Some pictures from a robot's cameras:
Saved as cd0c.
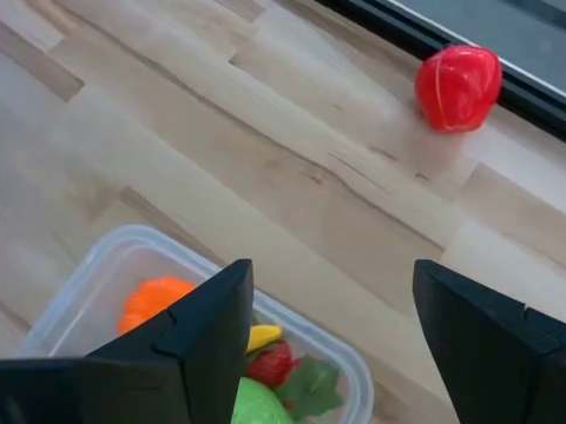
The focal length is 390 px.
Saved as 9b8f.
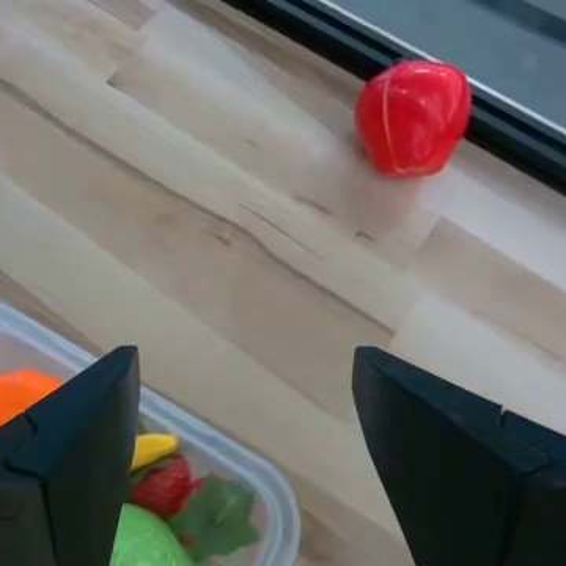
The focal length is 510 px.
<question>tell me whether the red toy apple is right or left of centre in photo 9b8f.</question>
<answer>right</answer>
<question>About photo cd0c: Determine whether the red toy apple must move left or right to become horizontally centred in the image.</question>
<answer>left</answer>
